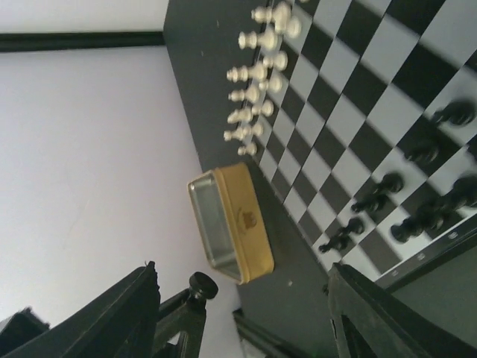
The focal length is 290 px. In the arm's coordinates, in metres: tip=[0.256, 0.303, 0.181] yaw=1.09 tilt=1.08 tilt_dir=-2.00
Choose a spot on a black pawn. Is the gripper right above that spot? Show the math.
Black pawn: at (459, 112)
Going straight down, the gripper lands: right of the image
Gap right in the image ≈ -0.024 m
Gap up in the image ≈ 0.029 m
Image right, in the arm's axes = (cos(yaw), sin(yaw)) = (cos(1.09), sin(1.09)) = (0.462, 0.887)
Image up, in the arm's axes = (-sin(yaw), cos(yaw)) = (-0.887, 0.462)
Move = gap right · image right + gap up · image up = -0.024 · (0.462, 0.887) + 0.029 · (-0.887, 0.462) = (-0.037, -0.008) m
Target = tip + move = (0.256, 0.303) + (-0.037, -0.008) = (0.219, 0.295) m
Length of the move = √((-0.037)² + (-0.008)²) = 0.038 m
Lined up (within 0.02 m)? 0.038 ≥ 0.02, so no
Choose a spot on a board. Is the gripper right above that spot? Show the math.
Board: at (375, 65)
Going straight down, the gripper lands: right of the image
Gap right in the image ≈ -0.092 m
Gap up in the image ≈ 0.046 m
Image right, in the arm's axes = (cos(yaw), sin(yaw)) = (cos(1.09), sin(1.09)) = (0.462, 0.887)
Image up, in the arm's axes = (-sin(yaw), cos(yaw)) = (-0.887, 0.462)
Move = gap right · image right + gap up · image up = -0.092 · (0.462, 0.887) + 0.046 · (-0.887, 0.462) = (-0.083, -0.060) m
Target = tip + move = (0.256, 0.303) + (-0.083, -0.060) = (0.173, 0.243) m
Length of the move = √((-0.083)² + (-0.060)²) = 0.102 m
Lined up (within 0.02 m)? 0.102 ≥ 0.02, so no
